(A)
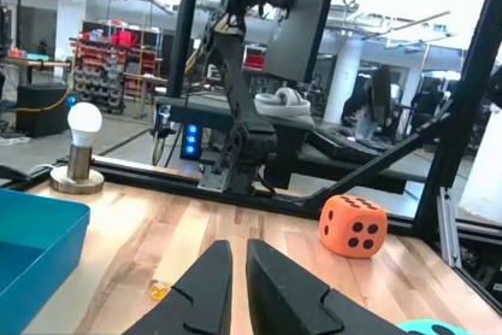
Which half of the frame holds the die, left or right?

right

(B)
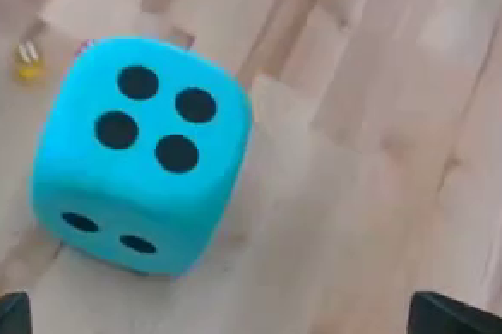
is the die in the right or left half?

left

